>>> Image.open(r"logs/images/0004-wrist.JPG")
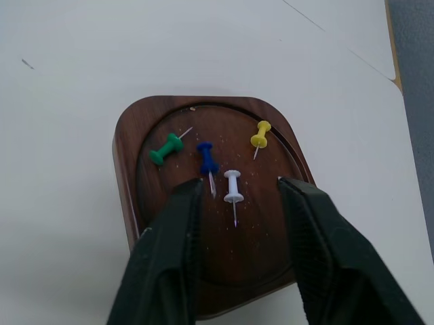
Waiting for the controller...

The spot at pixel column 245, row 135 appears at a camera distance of 15.3 centimeters.
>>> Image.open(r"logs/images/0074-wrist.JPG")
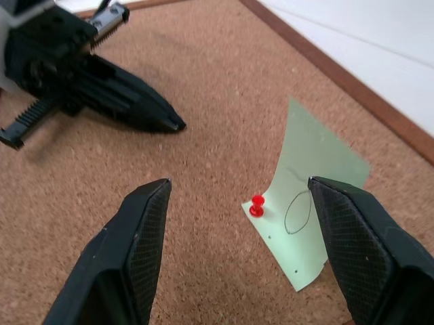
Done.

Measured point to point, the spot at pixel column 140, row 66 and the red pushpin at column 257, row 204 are 17.2 centimeters apart.
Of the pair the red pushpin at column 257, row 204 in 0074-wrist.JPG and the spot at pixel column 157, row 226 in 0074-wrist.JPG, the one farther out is the red pushpin at column 257, row 204 in 0074-wrist.JPG.
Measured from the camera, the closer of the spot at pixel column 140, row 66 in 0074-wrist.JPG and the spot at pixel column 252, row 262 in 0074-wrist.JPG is the spot at pixel column 252, row 262 in 0074-wrist.JPG.
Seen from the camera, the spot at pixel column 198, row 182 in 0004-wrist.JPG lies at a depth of 9.1 centimeters.
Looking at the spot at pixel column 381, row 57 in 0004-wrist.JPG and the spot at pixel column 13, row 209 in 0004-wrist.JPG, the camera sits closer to the spot at pixel column 13, row 209 in 0004-wrist.JPG.
